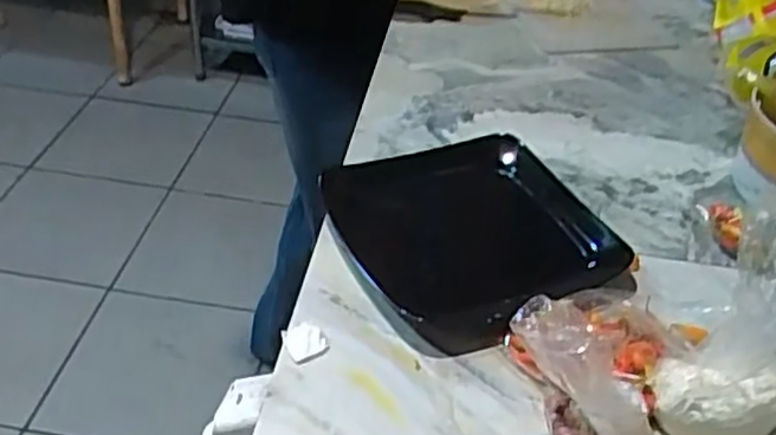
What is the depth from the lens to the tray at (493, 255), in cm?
70.0
